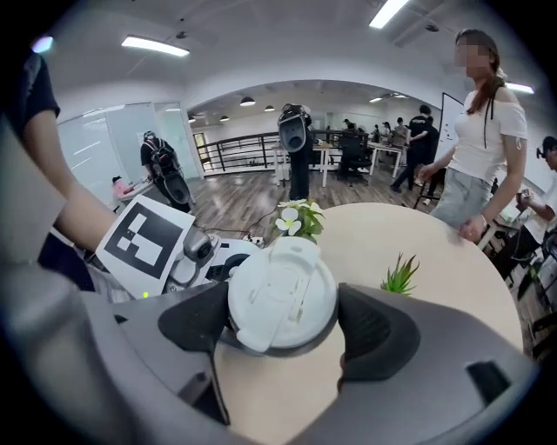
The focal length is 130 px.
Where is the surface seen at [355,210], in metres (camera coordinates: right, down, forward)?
(0.289, -0.036, 0.474)

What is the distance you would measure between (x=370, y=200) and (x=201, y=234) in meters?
2.346

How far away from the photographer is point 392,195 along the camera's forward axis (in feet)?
6.418

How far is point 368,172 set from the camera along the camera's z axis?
261.1 cm

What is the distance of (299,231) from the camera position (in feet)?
0.792

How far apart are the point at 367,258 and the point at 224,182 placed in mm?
3091

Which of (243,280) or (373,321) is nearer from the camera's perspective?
(373,321)

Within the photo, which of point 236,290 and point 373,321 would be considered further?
point 236,290

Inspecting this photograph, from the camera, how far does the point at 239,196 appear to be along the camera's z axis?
7.293 feet

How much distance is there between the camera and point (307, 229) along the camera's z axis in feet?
0.817

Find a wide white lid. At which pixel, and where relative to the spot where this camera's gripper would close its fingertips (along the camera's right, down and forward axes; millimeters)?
[283, 295], offset (8, -8, -35)

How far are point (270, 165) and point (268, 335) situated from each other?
11.398 feet

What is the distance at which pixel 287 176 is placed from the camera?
8.282 ft

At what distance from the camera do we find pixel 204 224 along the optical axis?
5.576 ft

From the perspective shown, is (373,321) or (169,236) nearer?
(373,321)

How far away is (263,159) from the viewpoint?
3195mm

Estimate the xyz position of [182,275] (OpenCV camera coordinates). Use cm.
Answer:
(-8.3, 4.7, 9.0)

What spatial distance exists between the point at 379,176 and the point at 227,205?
3.344 metres
